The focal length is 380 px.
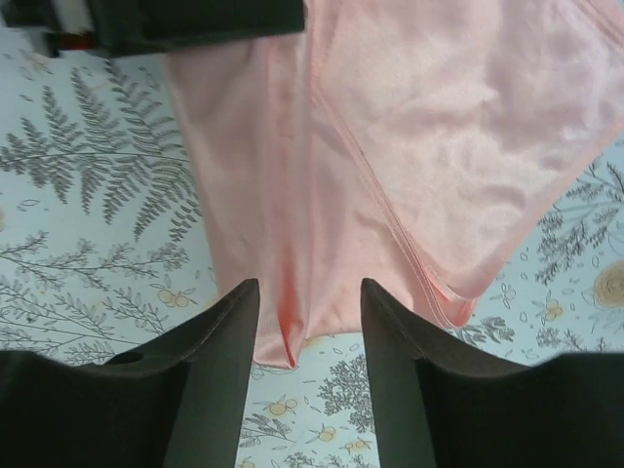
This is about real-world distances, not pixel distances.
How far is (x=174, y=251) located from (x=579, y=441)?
0.744 feet

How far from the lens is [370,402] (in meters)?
0.290

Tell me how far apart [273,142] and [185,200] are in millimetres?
61

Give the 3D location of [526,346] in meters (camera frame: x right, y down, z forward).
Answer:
(0.164, 0.082, 0.289)

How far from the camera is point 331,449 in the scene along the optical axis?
303 millimetres

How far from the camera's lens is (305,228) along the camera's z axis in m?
0.233

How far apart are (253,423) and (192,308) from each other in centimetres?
10.6

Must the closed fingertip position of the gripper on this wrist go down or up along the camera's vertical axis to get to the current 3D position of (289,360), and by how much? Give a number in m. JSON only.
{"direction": "down", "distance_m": 0.050}

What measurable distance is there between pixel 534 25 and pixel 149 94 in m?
0.214

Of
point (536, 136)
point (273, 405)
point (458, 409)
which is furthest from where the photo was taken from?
point (273, 405)

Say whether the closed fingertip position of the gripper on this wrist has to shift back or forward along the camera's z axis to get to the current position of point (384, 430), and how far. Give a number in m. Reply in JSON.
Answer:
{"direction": "back", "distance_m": 0.048}

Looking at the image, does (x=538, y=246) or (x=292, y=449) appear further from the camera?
(x=292, y=449)

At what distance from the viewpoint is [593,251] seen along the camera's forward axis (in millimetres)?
267

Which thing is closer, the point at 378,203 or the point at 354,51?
the point at 354,51

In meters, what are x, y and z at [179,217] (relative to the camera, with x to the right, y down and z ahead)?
(-0.078, -0.012, 0.226)

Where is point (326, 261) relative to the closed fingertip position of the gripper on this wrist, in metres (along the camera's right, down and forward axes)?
(0.010, -0.004, 0.096)

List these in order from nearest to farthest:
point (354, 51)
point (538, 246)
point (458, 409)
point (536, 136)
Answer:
point (458, 409), point (354, 51), point (536, 136), point (538, 246)

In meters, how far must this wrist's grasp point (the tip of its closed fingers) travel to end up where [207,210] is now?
0.100

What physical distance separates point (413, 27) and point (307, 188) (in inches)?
4.09

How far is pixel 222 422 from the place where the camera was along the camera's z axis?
9.2cm

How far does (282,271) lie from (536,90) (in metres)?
0.183

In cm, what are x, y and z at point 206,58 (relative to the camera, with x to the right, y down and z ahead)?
(-5.4, -9.3, 19.5)

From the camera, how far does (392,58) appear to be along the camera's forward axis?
20.8 cm

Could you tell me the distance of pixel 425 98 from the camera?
0.710ft

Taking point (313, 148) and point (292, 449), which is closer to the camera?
point (313, 148)

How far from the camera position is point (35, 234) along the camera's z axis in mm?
219

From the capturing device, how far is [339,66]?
20.7cm
